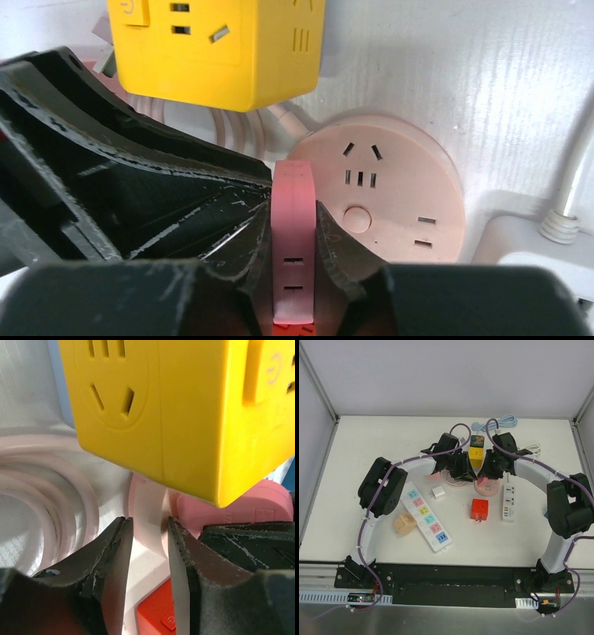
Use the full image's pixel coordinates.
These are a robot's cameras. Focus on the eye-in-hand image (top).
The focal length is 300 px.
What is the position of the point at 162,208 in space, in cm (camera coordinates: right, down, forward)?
(-6.0, 1.8, 13.5)

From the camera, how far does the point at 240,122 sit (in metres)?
0.199

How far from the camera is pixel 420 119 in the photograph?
0.158 meters

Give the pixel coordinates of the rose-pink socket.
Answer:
(292, 279)

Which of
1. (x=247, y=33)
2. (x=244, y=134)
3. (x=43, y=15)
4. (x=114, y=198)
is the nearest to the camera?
(x=247, y=33)

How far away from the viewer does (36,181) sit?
0.340 ft

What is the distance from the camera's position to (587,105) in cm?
12.9

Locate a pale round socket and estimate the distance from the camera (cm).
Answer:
(378, 186), 15.3 cm

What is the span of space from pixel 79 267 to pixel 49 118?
0.087m

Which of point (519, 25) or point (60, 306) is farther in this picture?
point (519, 25)

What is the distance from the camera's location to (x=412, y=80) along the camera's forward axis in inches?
6.03

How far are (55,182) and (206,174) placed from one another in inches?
2.14

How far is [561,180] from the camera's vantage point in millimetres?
143

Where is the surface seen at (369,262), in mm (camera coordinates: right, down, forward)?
(18, 23, 73)

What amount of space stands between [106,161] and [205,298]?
10.6cm

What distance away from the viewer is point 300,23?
11.0 cm

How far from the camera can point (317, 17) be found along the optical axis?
12.4 centimetres

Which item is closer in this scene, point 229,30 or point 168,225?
point 229,30

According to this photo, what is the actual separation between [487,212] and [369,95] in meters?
0.091
